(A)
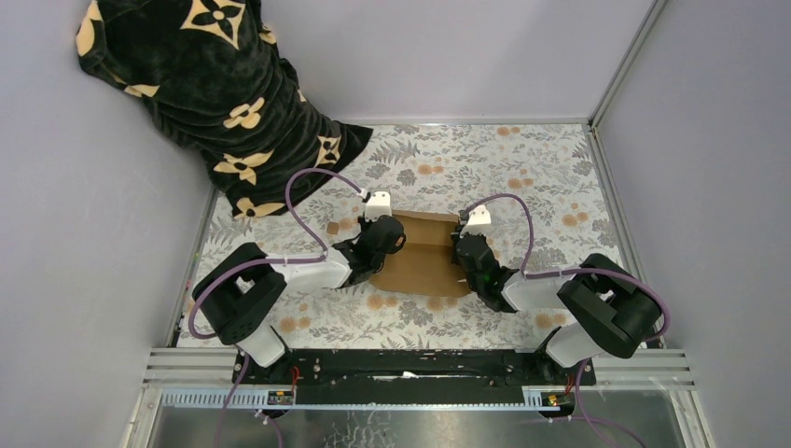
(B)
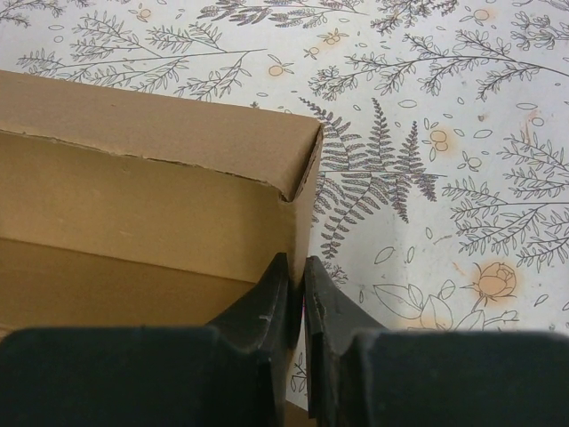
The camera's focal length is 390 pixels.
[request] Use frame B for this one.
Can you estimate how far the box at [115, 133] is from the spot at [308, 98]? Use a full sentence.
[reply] Measured point to point, the spot at [308, 98] and the box at [115, 133] are 13.7 centimetres apart.
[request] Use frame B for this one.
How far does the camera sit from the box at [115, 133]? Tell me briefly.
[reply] The box at [115, 133] is at a depth of 12.0 centimetres.
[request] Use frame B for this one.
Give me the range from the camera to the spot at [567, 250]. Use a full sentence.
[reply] The spot at [567, 250] lies at roughly 18.5 centimetres from the camera.
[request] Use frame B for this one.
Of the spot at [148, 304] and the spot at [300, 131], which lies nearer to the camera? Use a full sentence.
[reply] Of the spot at [148, 304] and the spot at [300, 131], the camera is closer to the spot at [300, 131].
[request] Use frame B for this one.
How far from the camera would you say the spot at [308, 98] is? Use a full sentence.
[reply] The spot at [308, 98] lies at roughly 23.2 centimetres from the camera.
